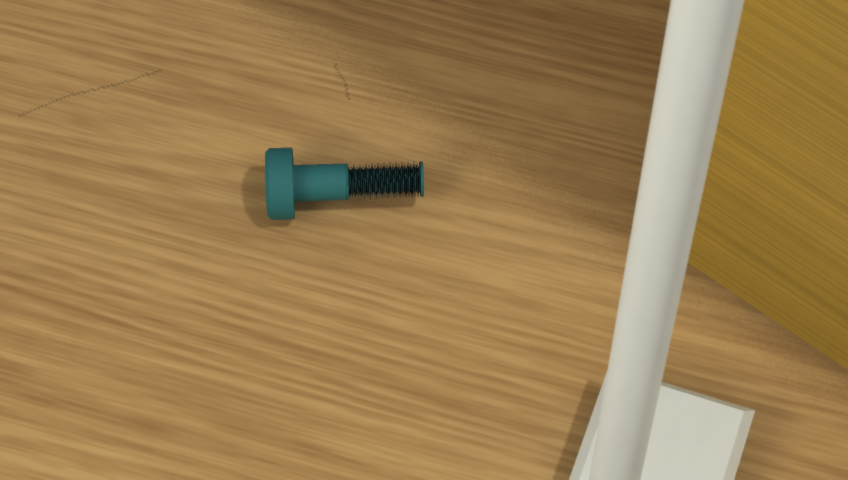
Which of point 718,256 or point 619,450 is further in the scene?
point 718,256

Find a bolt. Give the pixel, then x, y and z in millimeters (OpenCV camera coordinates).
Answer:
(330, 182), at (-20, -12, 457)

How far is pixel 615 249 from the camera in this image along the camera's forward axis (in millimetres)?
462

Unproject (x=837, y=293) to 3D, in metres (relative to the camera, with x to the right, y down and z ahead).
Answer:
(0.081, 0.010, 0.429)

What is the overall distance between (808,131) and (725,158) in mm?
27

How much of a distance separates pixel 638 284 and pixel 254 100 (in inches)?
9.56

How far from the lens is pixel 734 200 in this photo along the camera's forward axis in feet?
1.414

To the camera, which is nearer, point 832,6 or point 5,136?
point 832,6

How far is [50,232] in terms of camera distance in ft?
1.516

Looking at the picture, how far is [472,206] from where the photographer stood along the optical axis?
467 mm

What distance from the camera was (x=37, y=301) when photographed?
1.486 ft

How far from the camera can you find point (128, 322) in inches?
17.74

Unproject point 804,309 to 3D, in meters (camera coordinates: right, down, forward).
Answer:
(0.077, 0.014, 0.441)

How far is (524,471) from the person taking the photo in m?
0.433

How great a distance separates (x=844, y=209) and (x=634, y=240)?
0.568 ft

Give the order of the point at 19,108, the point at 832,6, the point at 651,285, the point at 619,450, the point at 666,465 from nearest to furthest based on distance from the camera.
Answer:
the point at 651,285, the point at 619,450, the point at 832,6, the point at 666,465, the point at 19,108

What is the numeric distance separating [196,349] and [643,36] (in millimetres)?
126

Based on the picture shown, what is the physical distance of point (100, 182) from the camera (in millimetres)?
469
